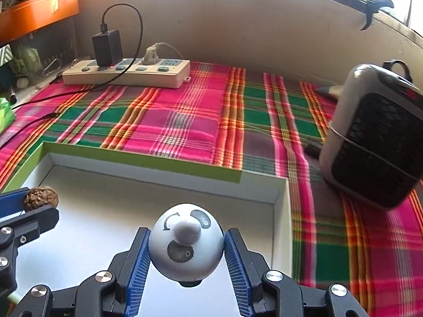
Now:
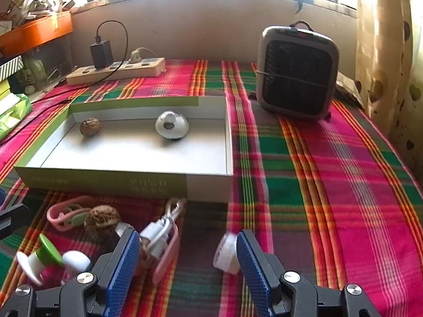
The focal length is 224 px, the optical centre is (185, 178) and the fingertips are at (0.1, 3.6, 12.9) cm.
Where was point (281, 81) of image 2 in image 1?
[362, 155]
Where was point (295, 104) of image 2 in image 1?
[371, 189]
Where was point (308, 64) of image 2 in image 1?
[405, 142]
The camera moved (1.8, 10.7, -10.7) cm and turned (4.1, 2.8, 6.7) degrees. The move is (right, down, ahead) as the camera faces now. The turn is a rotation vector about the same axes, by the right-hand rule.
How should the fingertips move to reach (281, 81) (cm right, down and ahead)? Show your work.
Same point in image 1: (362, 155)
Lens distortion: too large to triangulate
Depth by eye ≈ 26.8 cm
Right of the camera ≈ 13.2 cm
Down from the camera ≈ -13.3 cm
Offset = (right, down, depth) − fingertips = (13.2, -13.3, 26.8) − (0.1, 3.6, 12.9) = (13.1, -16.9, 13.9) cm
Between the fingers? no
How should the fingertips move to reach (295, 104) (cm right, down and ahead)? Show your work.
Same point in image 1: (371, 189)
Lens distortion: too large to triangulate
Depth by eye ≈ 27.7 cm
Right of the camera ≈ 15.6 cm
Down from the camera ≈ -10.5 cm
Offset = (right, down, depth) − fingertips = (15.6, -10.5, 27.7) − (0.1, 3.6, 12.9) = (15.5, -14.1, 14.8) cm
Between the fingers? no
